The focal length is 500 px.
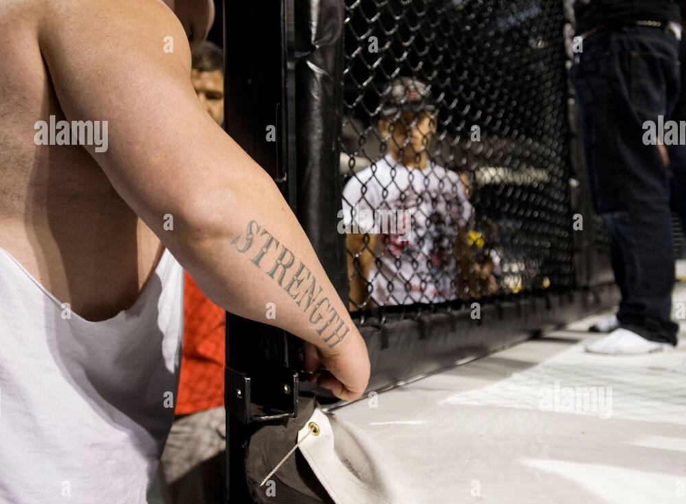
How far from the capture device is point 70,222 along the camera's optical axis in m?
0.67

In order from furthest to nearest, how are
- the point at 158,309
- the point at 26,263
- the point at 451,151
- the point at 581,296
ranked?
the point at 581,296 > the point at 451,151 > the point at 158,309 > the point at 26,263

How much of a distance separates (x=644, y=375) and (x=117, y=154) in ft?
4.13

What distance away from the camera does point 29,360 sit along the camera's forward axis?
2.10 ft

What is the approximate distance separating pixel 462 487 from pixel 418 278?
1.41 metres

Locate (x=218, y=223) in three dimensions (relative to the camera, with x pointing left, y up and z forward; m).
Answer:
(0.14, 0.03, 0.57)

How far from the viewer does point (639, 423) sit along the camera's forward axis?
2.91ft

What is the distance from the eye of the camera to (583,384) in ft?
3.76

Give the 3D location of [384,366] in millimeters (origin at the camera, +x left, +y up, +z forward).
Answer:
(-94, -255, 1121)

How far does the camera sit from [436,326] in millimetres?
1282

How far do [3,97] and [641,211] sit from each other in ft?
5.36

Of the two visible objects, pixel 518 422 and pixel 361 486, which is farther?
pixel 518 422

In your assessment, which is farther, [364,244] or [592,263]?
[592,263]

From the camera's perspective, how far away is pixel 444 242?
6.71ft

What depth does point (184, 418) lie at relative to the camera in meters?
1.39

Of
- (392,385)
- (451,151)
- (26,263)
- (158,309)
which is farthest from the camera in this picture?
(451,151)

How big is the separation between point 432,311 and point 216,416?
650 millimetres

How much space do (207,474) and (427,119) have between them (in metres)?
1.49

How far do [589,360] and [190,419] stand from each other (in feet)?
3.70

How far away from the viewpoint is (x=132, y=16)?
615 mm

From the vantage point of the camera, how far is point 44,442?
0.65m

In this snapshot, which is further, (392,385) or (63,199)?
(392,385)

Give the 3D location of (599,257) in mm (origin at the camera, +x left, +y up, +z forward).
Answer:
(-1441, -33, 2747)
